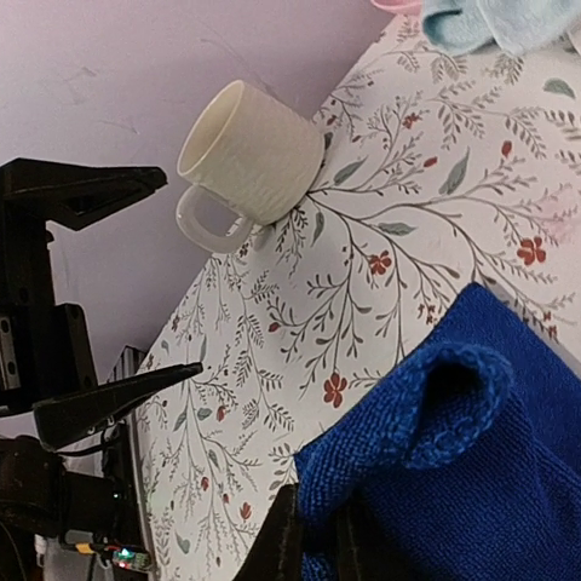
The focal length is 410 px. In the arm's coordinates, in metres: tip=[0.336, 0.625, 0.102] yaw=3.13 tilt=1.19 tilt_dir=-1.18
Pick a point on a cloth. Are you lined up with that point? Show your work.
Cloth: pixel (557, 511)
Where the gripper would land if it went straight down: (472, 496)
Error right in the image ≈ 0.040 m
Error up in the image ≈ -0.013 m
Image right, in the arm's axes = (cos(yaw), sin(yaw)) = (cos(3.13), sin(3.13)) = (-1.000, 0.012)
Image up, in the arm's axes = (-sin(yaw), cos(yaw)) = (-0.012, -1.000)
Move = error right · image right + error up · image up = 0.040 · (-1.000, 0.012) + (-0.013) · (-0.012, -1.000) = (-0.040, 0.013) m
Goal = tip + move = (0.336, 0.625) + (-0.040, 0.013) = (0.296, 0.638) m
Length of the move = √((-0.040)² + 0.013²) = 0.042 m
Lined up (within 0.02 m)? 0.042 ≥ 0.02, so no
